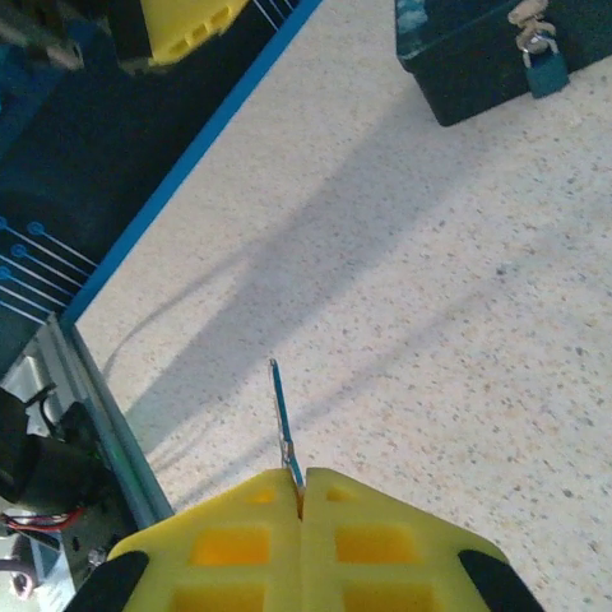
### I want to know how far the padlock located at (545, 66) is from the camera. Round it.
13 inches

